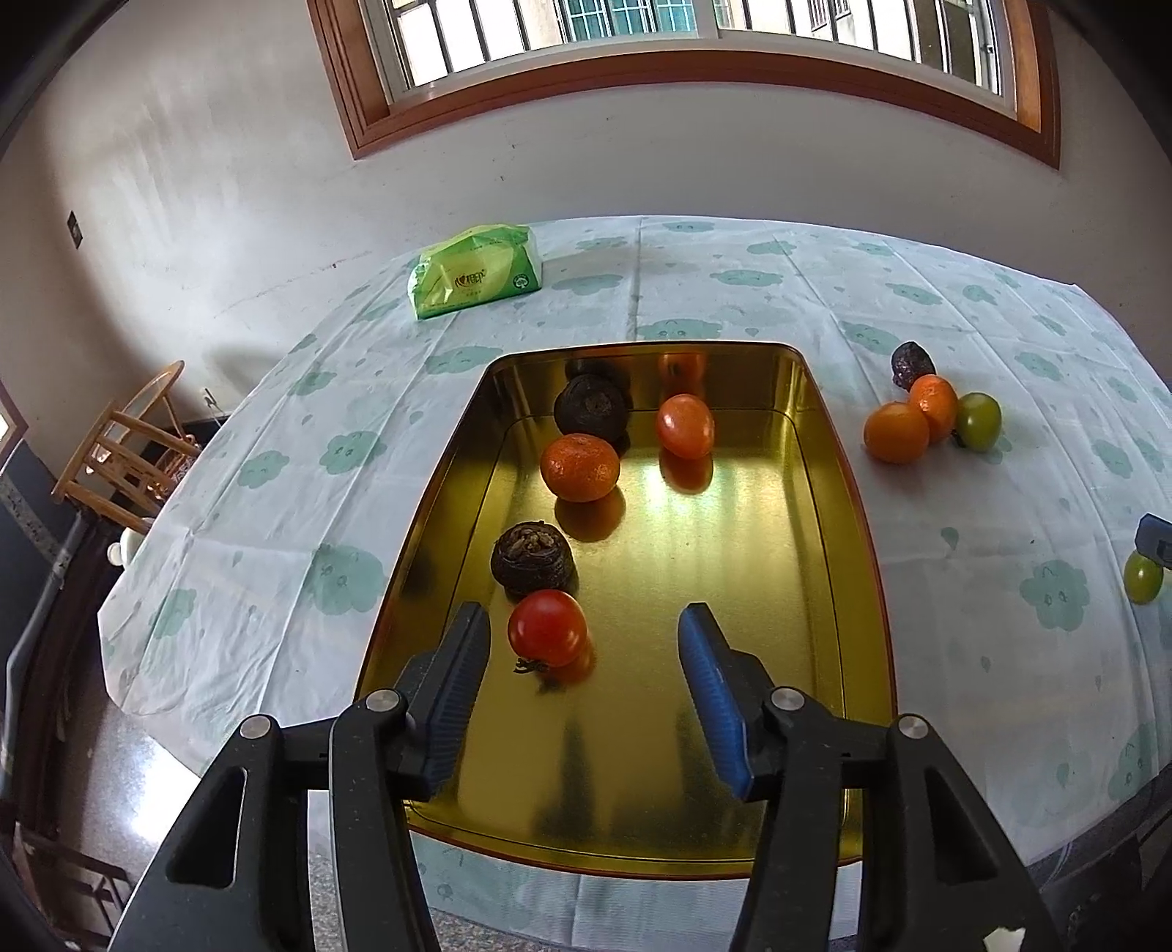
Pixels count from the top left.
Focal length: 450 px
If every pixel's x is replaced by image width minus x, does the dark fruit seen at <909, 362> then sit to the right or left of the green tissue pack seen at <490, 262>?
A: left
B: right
A

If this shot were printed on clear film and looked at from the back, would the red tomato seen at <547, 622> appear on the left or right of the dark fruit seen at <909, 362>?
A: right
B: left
A

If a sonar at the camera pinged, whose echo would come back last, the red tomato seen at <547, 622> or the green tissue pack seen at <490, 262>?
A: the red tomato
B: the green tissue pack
B

